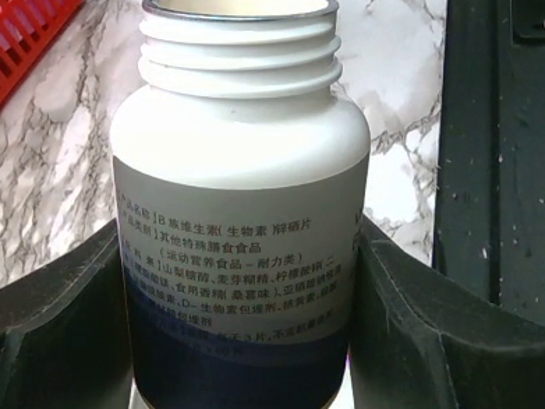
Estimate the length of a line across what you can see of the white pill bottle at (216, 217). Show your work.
Actual size ≈ 4.5 cm
Opposite edges: (117, 217), (360, 217)
Apparent size = 360 − 117 = 243 px
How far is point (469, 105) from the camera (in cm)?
38.0
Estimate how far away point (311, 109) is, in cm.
9.4
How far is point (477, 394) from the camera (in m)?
0.052
